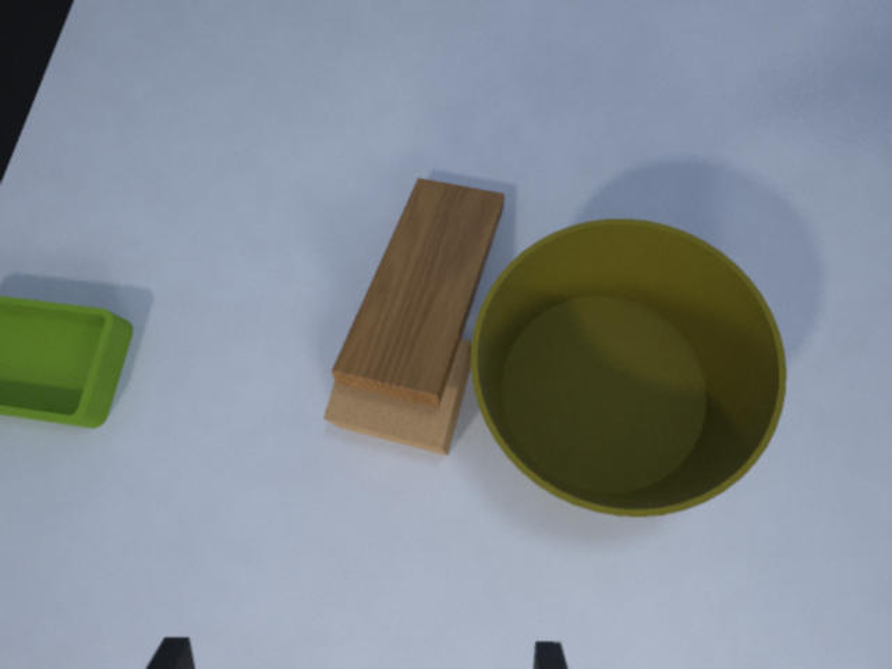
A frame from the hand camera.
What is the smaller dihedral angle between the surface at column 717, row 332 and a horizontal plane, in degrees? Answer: 80
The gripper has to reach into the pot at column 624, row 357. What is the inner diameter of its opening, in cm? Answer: 18.1
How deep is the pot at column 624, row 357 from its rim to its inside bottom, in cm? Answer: 9.8
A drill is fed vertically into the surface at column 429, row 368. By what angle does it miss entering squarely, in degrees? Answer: 18
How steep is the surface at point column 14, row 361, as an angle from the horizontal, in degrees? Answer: 0
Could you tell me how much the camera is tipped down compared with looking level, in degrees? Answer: 72
